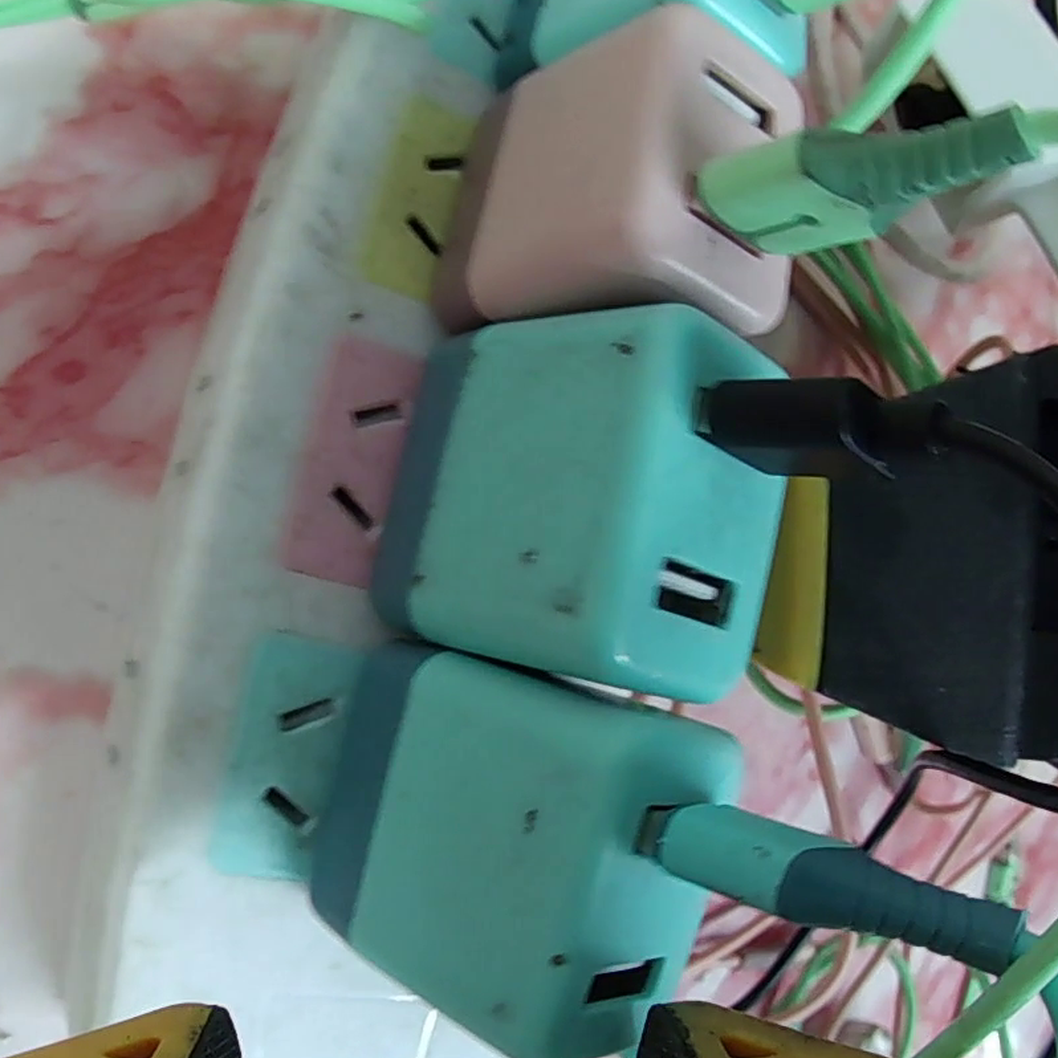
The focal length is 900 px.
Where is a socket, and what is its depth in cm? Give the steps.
Position in the image: (297, 687)
Endpoints: (252, 877), (311, 639)
Apparent size = √((311 - 252)² + (877 - 639)²) = 245 px
True size ≈ 3.4 cm
Distance = focal length · true size / apparent size = 900 · 3.4 / 245 = 12.5 cm
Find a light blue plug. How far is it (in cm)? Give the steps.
Position in the image: (562, 527)
Endpoints: (550, 670), (629, 309)
Apparent size = √((629 - 550)² + (670 - 309)²) = 370 px
True size ≈ 3.8 cm
Distance = focal length · true size / apparent size = 900 · 3.8 / 370 = 9.2 cm
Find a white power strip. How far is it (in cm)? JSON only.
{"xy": [227, 716], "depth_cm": 11.4}
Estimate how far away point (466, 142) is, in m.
0.121
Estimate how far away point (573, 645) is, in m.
0.087
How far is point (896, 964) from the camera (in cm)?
24.0
